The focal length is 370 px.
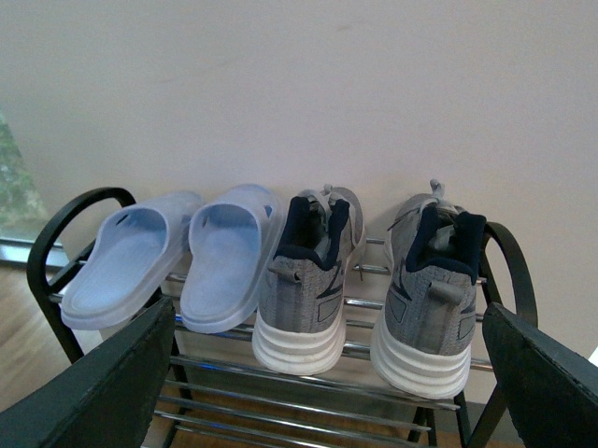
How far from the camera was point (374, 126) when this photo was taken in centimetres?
44.2

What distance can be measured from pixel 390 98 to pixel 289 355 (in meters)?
0.299

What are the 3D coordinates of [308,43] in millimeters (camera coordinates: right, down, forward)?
(11, -205, 410)

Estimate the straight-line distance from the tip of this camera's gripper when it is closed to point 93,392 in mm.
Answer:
57

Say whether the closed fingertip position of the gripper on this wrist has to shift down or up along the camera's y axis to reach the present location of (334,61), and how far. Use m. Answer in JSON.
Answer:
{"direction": "up", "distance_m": 0.209}

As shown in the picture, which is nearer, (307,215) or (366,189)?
(307,215)

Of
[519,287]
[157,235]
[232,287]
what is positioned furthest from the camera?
[157,235]

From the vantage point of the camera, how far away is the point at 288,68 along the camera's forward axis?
42.8cm

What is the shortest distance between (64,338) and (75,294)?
8.3 cm

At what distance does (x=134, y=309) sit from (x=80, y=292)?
0.185 ft

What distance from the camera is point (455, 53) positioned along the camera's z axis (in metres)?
0.385

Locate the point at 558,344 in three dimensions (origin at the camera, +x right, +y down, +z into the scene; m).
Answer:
(0.056, 0.025, 0.080)

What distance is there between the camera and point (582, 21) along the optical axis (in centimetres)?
35.3

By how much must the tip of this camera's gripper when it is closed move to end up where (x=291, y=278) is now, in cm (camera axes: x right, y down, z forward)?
(-1.4, 1.6, 18.4)

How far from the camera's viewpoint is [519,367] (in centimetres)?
8.4

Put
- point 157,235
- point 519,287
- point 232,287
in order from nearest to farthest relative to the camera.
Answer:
point 519,287
point 232,287
point 157,235

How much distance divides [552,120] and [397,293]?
0.284m

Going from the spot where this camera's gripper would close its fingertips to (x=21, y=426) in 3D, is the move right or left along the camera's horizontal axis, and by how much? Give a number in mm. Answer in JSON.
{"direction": "left", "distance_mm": 51}

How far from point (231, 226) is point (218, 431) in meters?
0.518

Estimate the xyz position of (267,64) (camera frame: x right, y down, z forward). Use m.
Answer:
(-0.037, -0.190, 0.431)

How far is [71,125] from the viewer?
1.695ft

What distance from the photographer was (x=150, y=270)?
37.7 cm

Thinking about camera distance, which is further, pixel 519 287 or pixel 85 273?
pixel 85 273

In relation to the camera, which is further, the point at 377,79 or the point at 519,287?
the point at 377,79

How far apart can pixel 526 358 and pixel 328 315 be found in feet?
0.765

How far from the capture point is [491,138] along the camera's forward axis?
0.422 metres

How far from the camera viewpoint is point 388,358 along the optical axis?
291 millimetres
